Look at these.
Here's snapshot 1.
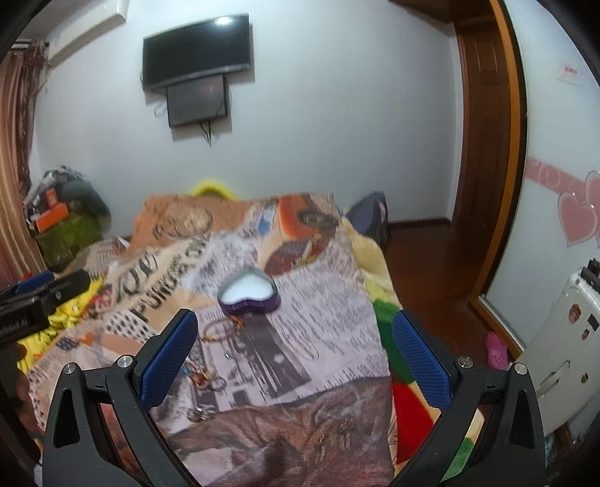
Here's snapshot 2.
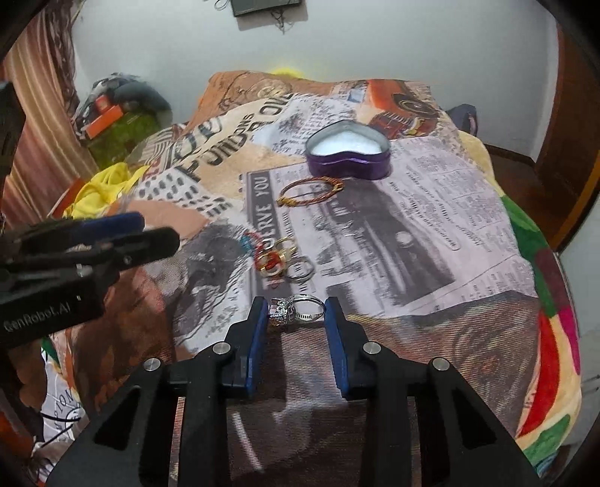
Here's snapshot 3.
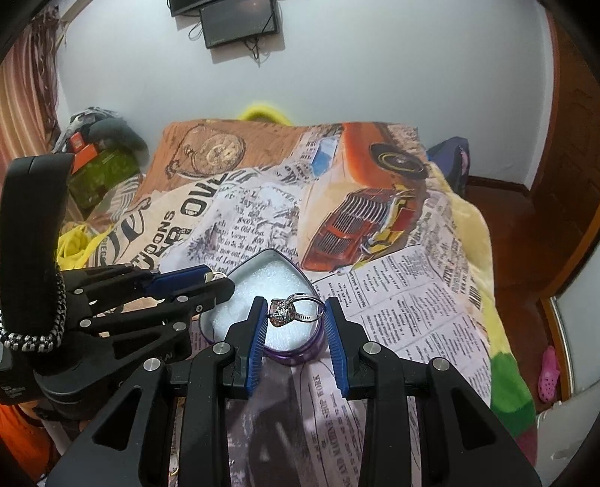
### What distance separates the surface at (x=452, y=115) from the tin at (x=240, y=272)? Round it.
59 inches

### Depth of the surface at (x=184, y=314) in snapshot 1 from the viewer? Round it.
4 inches

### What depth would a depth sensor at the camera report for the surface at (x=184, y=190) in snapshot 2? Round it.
9 inches

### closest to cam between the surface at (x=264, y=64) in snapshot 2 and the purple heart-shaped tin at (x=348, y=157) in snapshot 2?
The purple heart-shaped tin at (x=348, y=157) in snapshot 2

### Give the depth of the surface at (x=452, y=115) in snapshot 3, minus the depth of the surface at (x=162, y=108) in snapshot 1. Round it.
-7 inches

